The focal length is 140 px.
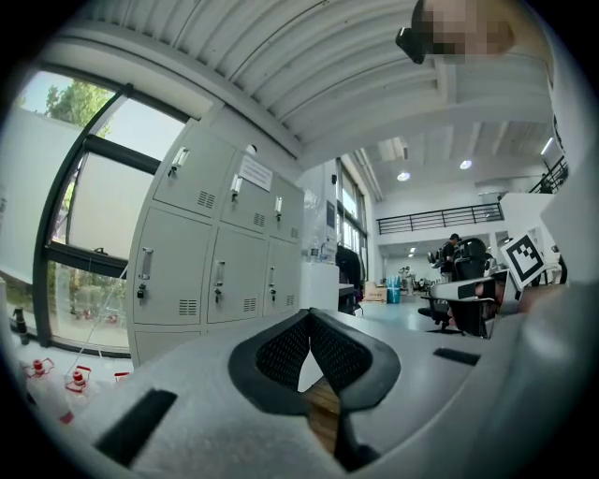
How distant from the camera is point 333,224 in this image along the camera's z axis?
2517 mm

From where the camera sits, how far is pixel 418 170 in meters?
4.45

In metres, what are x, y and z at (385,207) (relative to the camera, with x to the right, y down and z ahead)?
(3.729, -1.477, 5.803)

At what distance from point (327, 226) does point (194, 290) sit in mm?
2071

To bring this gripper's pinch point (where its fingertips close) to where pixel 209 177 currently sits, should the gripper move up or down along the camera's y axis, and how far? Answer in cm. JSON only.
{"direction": "up", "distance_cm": 34.0}

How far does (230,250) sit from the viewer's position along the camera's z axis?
615 millimetres

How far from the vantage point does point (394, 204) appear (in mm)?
5570

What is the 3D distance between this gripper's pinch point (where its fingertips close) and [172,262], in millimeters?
582

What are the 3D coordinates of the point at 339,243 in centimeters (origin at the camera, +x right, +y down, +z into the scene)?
(74.3, 8.0, 281.4)

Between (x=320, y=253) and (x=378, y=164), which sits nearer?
(x=320, y=253)

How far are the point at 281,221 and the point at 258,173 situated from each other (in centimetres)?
32.4

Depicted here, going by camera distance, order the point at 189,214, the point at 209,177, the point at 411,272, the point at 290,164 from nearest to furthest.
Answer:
the point at 189,214
the point at 209,177
the point at 290,164
the point at 411,272

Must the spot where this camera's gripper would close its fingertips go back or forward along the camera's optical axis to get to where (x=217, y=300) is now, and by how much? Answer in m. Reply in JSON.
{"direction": "forward", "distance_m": 0.418}

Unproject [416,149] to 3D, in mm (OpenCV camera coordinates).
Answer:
(3790, -3038, 3498)

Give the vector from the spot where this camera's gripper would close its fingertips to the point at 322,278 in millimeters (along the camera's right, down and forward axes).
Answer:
(150, 256, 993)

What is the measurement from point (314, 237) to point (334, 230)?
4.402 feet

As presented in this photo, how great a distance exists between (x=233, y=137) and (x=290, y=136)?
790 mm

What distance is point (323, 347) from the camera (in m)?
0.08

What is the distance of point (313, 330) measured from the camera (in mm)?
97

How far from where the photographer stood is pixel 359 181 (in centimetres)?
502.2

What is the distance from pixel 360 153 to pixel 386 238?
3619 mm

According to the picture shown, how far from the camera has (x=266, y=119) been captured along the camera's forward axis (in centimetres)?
128.0

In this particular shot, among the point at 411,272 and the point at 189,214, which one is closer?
the point at 189,214

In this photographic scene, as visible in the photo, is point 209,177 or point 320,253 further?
point 320,253

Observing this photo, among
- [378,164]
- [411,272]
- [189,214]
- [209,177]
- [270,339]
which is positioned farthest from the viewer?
[411,272]

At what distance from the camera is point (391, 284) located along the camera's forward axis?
385.2 cm

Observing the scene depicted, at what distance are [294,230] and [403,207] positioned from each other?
635.7 cm
